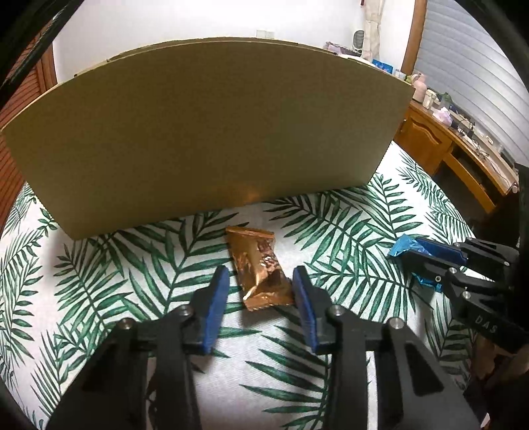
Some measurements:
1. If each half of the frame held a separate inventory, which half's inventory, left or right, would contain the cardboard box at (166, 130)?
left
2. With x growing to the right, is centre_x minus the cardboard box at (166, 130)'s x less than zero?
no
